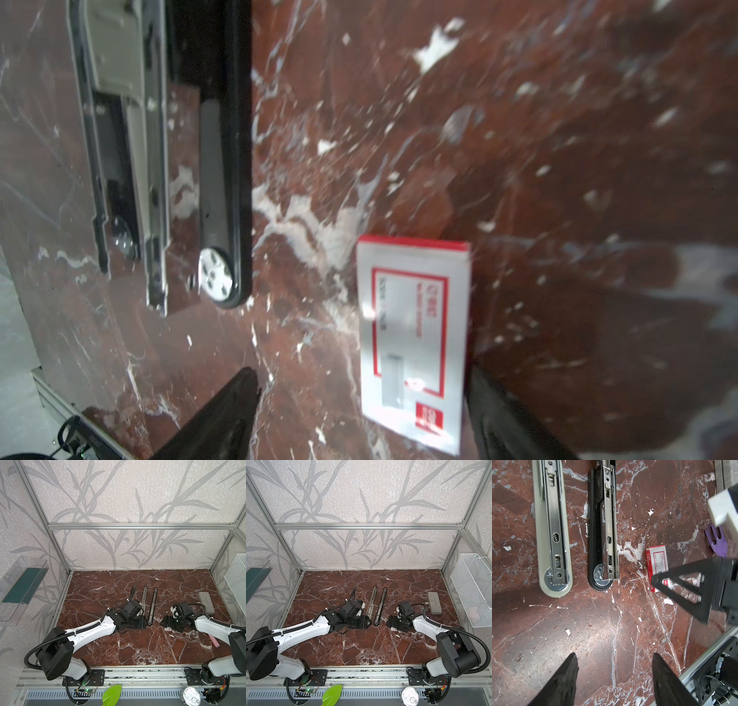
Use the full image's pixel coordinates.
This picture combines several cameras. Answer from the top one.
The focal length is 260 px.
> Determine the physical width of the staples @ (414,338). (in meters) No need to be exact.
0.04 m
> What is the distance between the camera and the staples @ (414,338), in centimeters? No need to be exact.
9 cm
